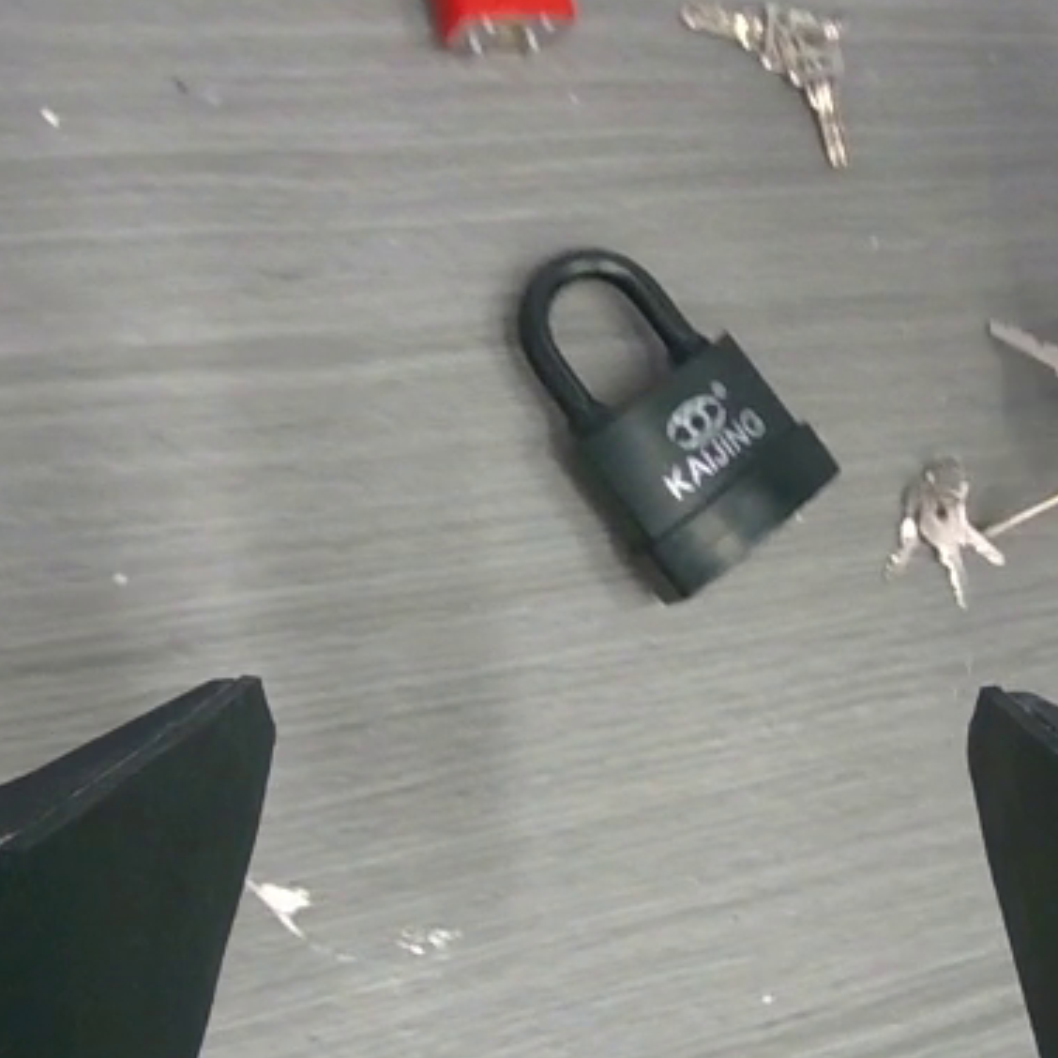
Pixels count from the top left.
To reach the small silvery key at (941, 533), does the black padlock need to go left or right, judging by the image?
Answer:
Right
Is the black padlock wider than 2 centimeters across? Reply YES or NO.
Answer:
YES
